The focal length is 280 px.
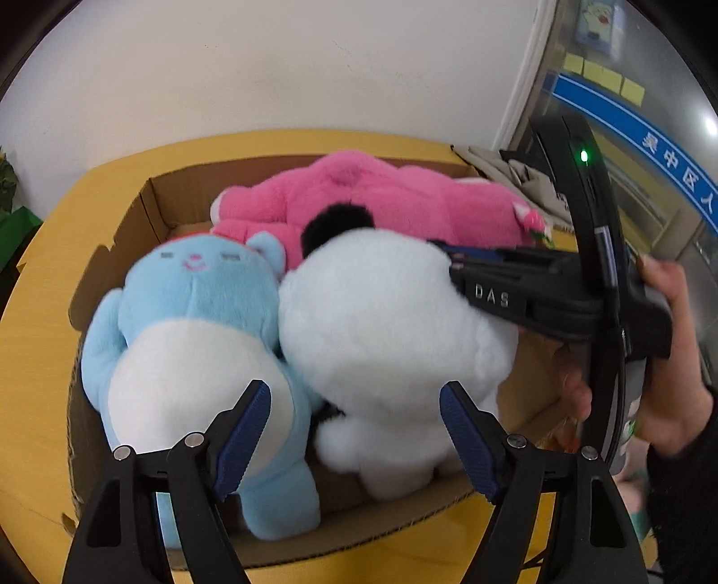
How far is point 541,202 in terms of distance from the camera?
501 mm

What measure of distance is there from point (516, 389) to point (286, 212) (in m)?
0.282

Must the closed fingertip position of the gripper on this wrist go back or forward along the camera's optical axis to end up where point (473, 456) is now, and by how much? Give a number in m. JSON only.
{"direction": "back", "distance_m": 0.057}

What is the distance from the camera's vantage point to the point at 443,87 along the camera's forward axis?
56.8 centimetres

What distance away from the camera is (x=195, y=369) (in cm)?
10.7

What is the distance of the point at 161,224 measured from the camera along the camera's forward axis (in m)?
0.266

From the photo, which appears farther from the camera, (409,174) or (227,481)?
(409,174)

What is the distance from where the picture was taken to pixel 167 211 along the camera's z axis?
0.878ft

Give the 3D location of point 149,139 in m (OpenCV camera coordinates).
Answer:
(-0.569, -0.470, 0.480)

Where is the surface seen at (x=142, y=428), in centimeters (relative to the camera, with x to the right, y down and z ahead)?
(-9.5, 5.2, 8.5)

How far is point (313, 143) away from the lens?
1.786 ft

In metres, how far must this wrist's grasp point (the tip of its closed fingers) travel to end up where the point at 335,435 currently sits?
0.044

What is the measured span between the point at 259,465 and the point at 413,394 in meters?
0.082

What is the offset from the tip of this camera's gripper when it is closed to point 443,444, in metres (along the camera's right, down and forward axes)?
(0.051, 0.044, 0.011)

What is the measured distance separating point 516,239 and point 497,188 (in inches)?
2.37

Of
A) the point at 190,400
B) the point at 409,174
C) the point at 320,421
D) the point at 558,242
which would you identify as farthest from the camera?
the point at 558,242

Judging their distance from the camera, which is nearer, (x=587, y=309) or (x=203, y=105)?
(x=587, y=309)

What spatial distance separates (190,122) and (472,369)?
81.4cm

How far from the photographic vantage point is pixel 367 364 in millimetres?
125

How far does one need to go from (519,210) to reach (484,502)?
270mm

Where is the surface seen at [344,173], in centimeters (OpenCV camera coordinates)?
(-1.0, -11.3, 20.6)

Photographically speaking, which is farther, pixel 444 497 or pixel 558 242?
pixel 558 242

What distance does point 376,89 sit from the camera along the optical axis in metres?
0.560

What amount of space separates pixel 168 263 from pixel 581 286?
8.30 inches

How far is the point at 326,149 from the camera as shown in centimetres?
52.0

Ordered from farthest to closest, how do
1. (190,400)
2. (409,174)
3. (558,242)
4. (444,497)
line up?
(558,242)
(409,174)
(444,497)
(190,400)

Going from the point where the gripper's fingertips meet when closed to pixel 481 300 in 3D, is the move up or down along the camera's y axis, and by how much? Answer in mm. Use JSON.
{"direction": "up", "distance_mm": 40}
